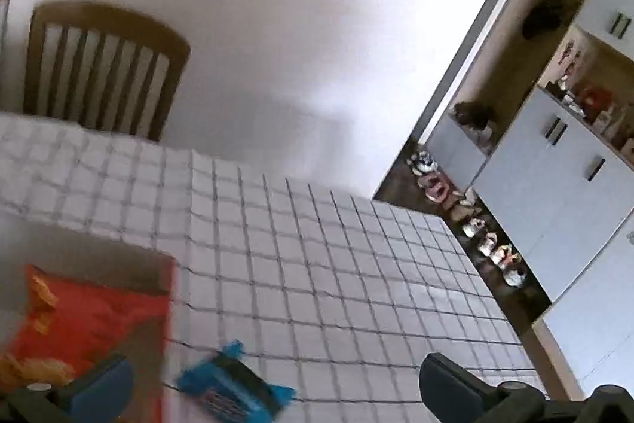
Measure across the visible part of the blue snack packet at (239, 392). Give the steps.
Actual size ~ 7.9 cm
Endpoints: (202, 360), (273, 422)
Apparent size = sqrt((273 - 202)**2 + (422 - 360)**2) = 94 px
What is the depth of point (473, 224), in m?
2.534
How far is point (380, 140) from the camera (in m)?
1.414
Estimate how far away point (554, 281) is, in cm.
199.3
